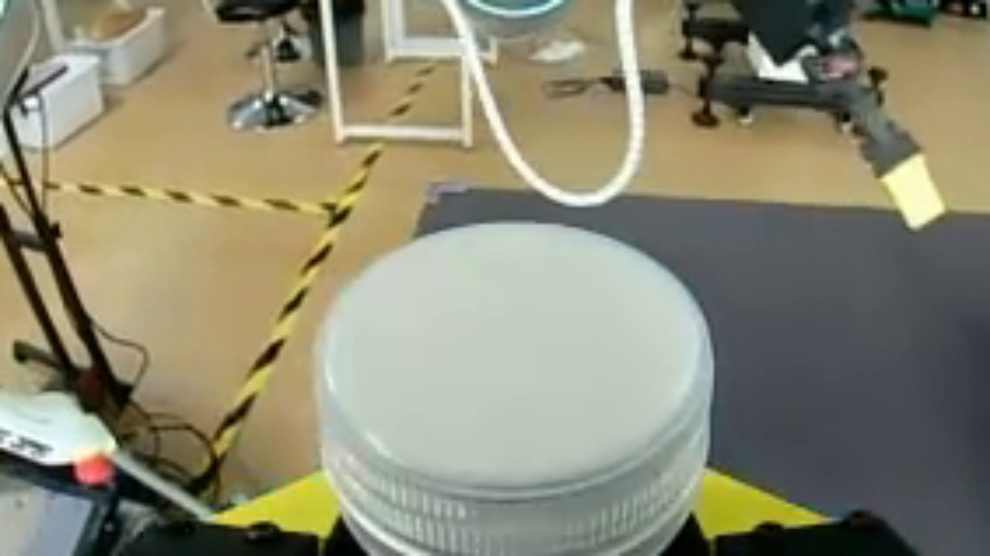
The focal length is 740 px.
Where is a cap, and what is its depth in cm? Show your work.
Position in the image: (515, 400)
Endpoints: (320, 416), (708, 416)
Size in pixels = 708 - 320 = 388 px
Actual size ≈ 4.1 cm
Depth = focal length · actual size / size in pixels = 740 · 4.1 / 388 = 7.8 cm
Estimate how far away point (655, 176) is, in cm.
226.0
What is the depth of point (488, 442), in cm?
7.1
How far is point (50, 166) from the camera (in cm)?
218.7
